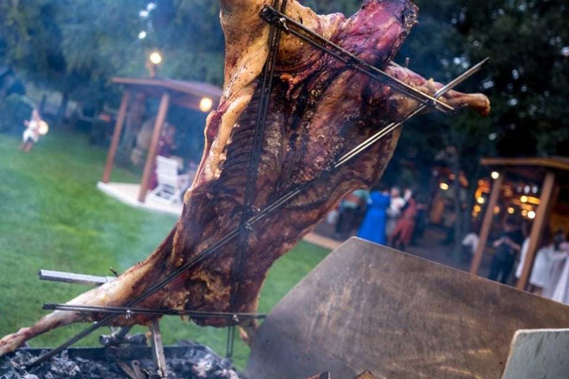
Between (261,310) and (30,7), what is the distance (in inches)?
626

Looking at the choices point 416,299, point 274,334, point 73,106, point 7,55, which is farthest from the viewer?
point 73,106

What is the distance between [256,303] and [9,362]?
139cm

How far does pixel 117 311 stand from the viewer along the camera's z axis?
271cm

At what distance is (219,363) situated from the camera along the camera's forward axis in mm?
3531

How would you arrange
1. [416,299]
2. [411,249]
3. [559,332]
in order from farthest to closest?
[411,249] > [416,299] > [559,332]

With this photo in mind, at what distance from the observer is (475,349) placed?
2.49m

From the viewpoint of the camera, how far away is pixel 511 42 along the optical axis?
531 inches

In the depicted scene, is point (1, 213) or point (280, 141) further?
point (1, 213)

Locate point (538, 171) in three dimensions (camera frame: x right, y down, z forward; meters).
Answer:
(5.03, -0.36, 10.60)

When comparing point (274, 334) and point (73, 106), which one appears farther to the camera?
point (73, 106)

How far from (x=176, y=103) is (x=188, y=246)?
1084 centimetres

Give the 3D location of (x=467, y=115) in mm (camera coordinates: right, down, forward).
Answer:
(4521, -1819, 13203)

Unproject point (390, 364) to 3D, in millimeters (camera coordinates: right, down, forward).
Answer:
(540, 890, 2721)

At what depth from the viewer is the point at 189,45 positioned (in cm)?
1703

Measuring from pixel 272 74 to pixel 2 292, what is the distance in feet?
12.2

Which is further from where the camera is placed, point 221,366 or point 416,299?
point 221,366

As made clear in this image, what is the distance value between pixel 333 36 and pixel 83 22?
18.6 metres

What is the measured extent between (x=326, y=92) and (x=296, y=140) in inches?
11.8

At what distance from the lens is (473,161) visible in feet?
49.1

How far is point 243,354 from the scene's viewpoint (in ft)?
16.9

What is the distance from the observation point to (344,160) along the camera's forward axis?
2.90 m

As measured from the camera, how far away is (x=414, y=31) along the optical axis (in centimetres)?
1327
